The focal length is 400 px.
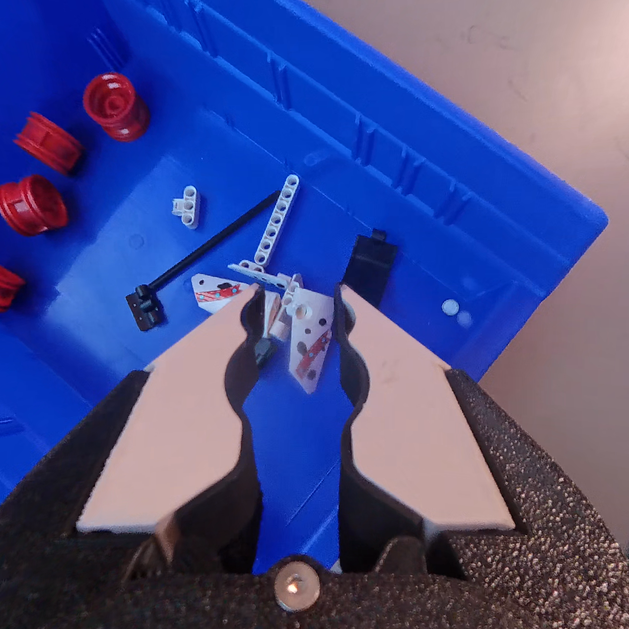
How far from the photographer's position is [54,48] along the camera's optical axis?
0.752 ft

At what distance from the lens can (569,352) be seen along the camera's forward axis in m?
0.221

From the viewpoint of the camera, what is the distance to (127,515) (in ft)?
0.204

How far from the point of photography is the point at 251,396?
228 millimetres

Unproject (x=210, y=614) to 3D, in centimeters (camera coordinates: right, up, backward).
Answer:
(-1.3, -3.7, -4.7)

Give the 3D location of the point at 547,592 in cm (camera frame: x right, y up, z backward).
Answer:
(3.2, -3.9, -5.4)

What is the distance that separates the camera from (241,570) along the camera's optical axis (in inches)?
7.74

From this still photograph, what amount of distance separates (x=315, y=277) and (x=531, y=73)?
17.6cm

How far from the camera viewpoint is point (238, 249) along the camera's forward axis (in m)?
0.240

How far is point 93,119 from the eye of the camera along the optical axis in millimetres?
259

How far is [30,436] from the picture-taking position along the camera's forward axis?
18.0 cm

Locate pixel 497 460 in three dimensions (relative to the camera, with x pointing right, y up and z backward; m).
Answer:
(0.034, -0.028, -0.073)

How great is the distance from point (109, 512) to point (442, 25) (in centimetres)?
30.3

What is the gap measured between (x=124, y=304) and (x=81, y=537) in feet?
0.661

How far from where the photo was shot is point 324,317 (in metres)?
0.189
